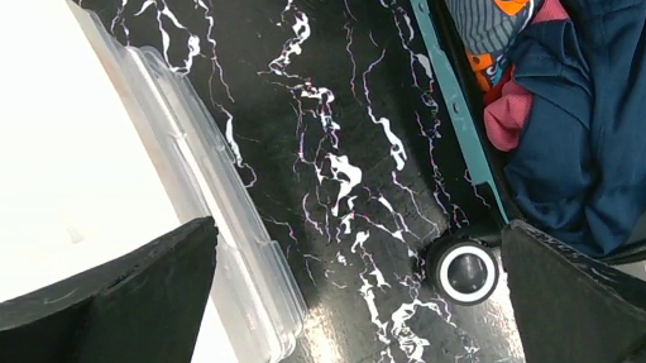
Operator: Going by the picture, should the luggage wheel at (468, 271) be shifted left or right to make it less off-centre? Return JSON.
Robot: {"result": "left"}
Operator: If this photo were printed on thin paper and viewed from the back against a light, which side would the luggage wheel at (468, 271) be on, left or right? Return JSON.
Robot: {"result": "left"}
